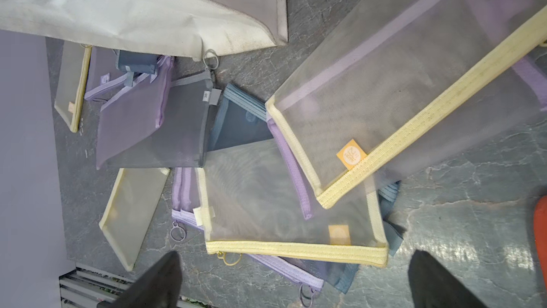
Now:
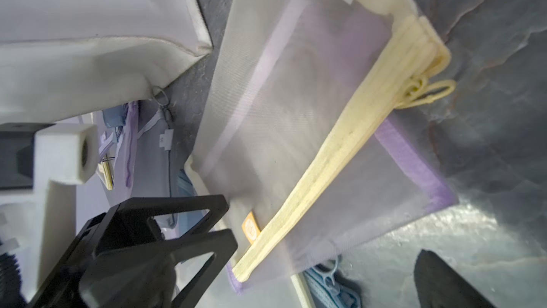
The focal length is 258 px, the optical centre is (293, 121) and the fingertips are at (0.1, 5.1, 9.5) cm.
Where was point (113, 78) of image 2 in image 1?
[185, 35]
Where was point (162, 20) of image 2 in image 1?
[264, 12]
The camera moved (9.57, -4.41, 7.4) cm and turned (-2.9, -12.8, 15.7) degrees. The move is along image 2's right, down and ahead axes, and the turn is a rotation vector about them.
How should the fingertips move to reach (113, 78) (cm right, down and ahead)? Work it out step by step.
In image 1: (185, 35)
Lens distortion: small
Corrected for the turn = (185, 35) rotated by (2.9, 12.8, -15.7) degrees = (227, 50)
Parallax in x = 227 - 113 = 114 px
Pixels from centre = 227 - 293 = -66 px
Depth = (focal length × move right - pixels from centre × move ahead) / parallax = (258 × 9.57 - (-66) × 7.4) / 114 = (2469.06 - (-488.4)) / 114 = 2957.46 / 114 = 25.9 cm
Right of the camera ≈ -18.1 cm
Down from the camera ≈ -4.0 cm
Offset = (right, down, depth) - fingertips = (-18.1, -4.0, 25.9) - (0.1, 5.1, 9.5) = (-18.2, -9.1, 16.4) cm
Between the fingers? no
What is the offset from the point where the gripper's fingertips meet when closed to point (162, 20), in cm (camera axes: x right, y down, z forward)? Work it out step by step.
In image 1: (264, 12)
Lens distortion: small
Corrected for the turn = (264, 12) rotated by (2.9, 12.8, -15.7) degrees = (291, 2)
Parallax in x = 291 - 162 = 129 px
Pixels from centre = 291 - 293 = -2 px
Depth = (focal length × move right - pixels from centre × move ahead) / parallax = (258 × 9.57 - (-2) × 7.4) / 129 = (2469.06 - (-14.8)) / 129 = 2483.86 / 129 = 19.3 cm
Right of the camera ≈ -9.9 cm
Down from the camera ≈ -7.0 cm
Offset = (right, down, depth) - fingertips = (-9.9, -7.0, 19.3) - (0.1, 5.1, 9.5) = (-10.0, -12.1, 9.8) cm
Between the fingers? no
